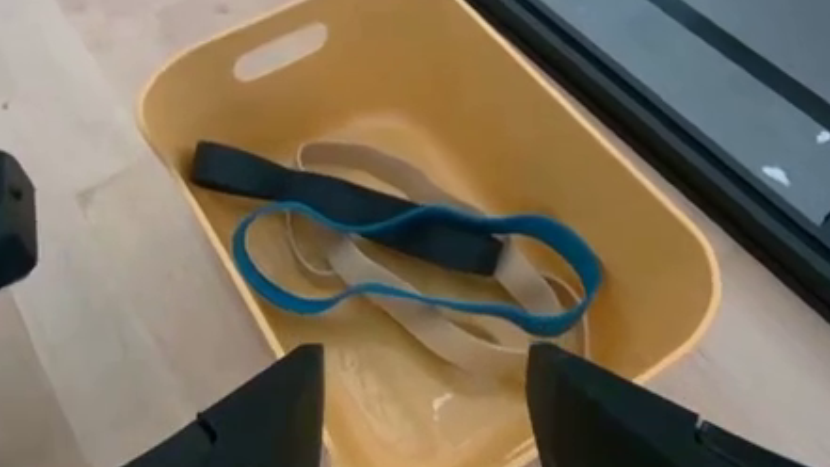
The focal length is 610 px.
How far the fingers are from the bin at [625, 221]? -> approx. 14.7 cm
